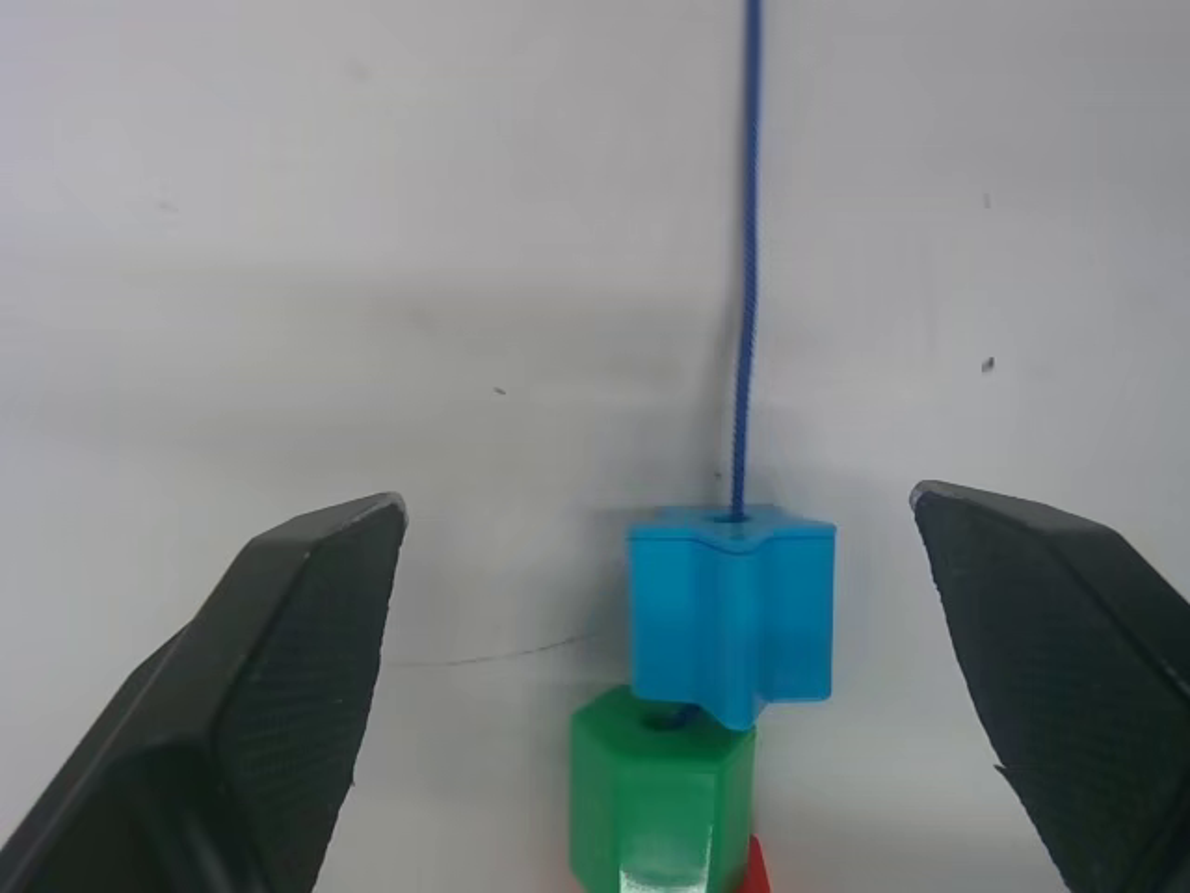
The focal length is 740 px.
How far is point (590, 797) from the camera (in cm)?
11.9
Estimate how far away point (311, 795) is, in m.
0.071
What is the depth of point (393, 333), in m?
0.134
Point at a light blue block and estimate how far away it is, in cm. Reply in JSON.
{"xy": [733, 599], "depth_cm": 10.7}
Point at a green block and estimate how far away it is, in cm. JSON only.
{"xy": [659, 795], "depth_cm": 11.3}
